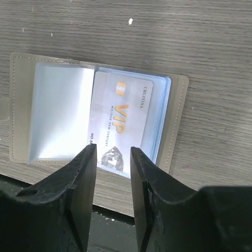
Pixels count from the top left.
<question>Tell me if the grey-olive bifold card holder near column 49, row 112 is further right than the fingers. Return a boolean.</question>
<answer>False</answer>
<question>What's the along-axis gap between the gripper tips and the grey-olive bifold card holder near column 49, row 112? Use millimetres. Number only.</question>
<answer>59</answer>
